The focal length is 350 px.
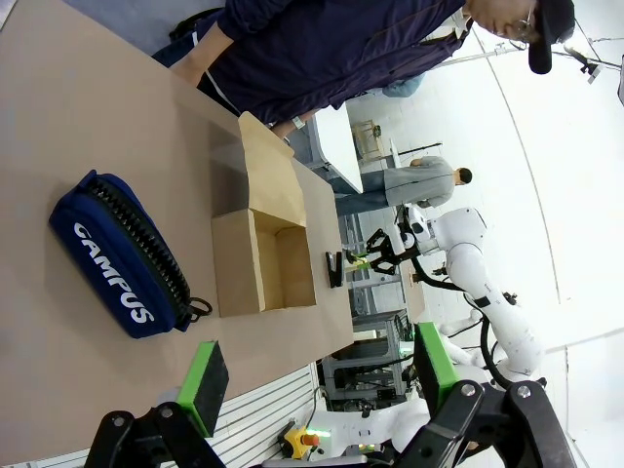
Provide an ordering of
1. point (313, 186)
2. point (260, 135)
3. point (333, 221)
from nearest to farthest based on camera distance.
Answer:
point (260, 135)
point (313, 186)
point (333, 221)

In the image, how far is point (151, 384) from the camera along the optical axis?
0.425 meters

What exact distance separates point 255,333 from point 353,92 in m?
0.633

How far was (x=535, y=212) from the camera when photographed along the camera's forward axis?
3.659 m

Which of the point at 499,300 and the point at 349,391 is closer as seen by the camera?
the point at 499,300

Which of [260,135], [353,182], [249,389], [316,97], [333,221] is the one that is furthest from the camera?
[353,182]

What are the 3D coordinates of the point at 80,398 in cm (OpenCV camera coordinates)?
(-27.1, 18.5, 31.8)

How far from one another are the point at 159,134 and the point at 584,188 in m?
4.564

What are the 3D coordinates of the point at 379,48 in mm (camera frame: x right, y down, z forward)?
(143, -410, 674)

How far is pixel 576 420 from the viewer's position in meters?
3.097

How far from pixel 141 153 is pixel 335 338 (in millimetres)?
804

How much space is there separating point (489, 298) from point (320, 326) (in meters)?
0.471

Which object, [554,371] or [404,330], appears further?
[554,371]

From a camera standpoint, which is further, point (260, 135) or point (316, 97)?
point (316, 97)

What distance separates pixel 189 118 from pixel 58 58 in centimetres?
29.2

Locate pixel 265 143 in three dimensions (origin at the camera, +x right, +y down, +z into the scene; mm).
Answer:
(-97, -197, 707)

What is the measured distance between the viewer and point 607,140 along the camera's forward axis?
125.71 inches

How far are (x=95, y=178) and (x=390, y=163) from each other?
4.293 meters

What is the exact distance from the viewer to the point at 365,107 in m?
4.757

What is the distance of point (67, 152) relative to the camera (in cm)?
36.3

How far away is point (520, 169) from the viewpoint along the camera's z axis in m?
3.772

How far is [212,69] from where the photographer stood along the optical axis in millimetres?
743

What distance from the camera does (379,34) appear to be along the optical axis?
25.12 inches
